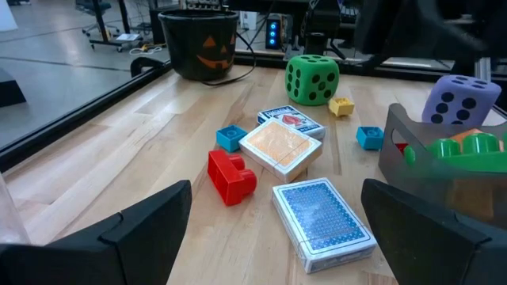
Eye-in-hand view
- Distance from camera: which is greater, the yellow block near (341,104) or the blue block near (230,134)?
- It's the yellow block.
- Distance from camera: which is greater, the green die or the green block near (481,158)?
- It's the green die.
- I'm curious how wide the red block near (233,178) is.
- My estimate is 4 centimetres.
